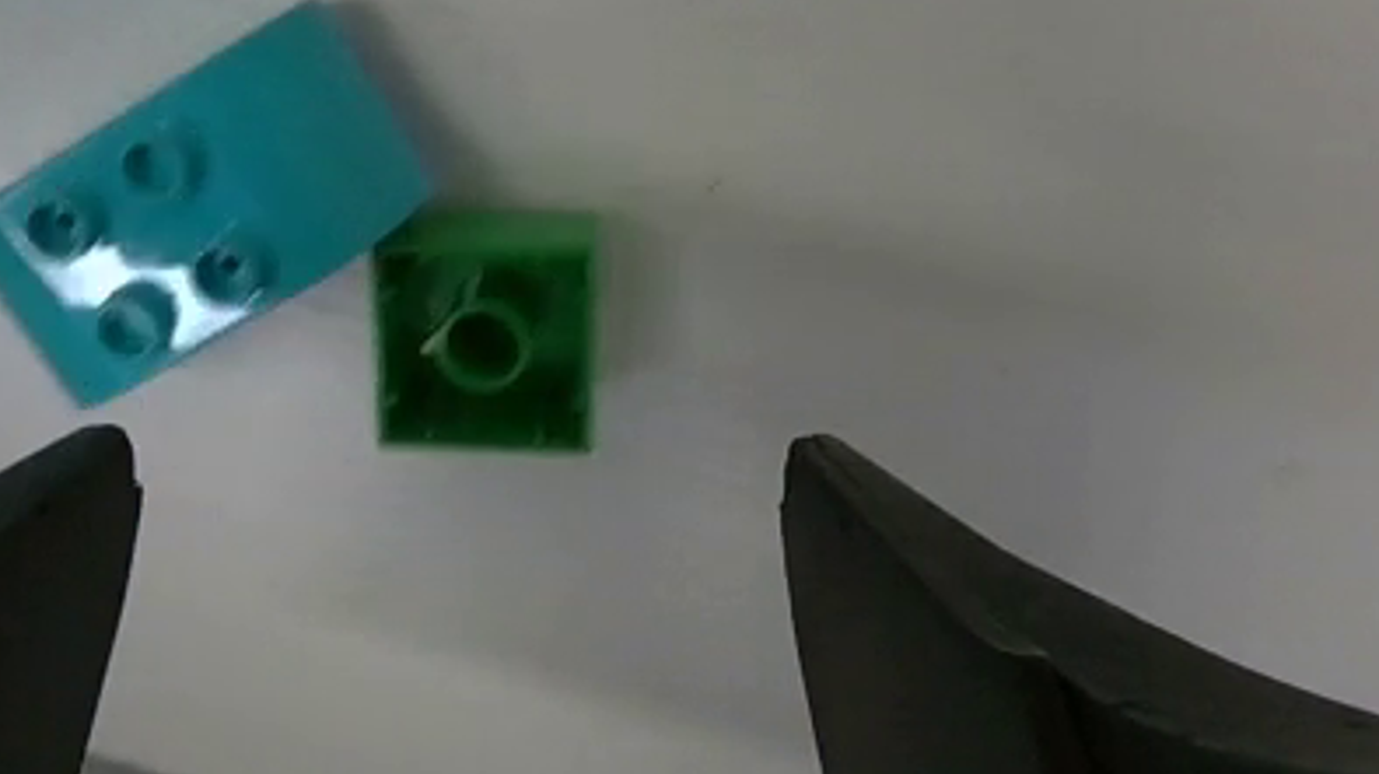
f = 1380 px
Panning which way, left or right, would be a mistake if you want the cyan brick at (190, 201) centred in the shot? Right.
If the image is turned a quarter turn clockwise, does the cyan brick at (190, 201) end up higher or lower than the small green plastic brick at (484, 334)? Higher.
